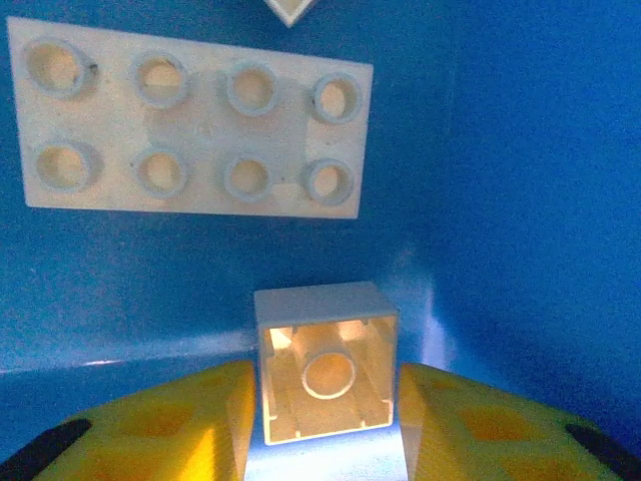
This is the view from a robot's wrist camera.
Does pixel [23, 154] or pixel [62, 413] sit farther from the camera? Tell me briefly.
pixel [62, 413]

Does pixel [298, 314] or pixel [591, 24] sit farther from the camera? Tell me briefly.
pixel [298, 314]

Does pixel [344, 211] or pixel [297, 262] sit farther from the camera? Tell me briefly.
pixel [297, 262]

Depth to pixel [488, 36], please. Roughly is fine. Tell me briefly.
About 3 inches.

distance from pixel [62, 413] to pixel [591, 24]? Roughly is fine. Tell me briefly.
roughly 6 inches

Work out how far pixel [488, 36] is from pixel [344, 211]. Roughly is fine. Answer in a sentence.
I get 2 inches.

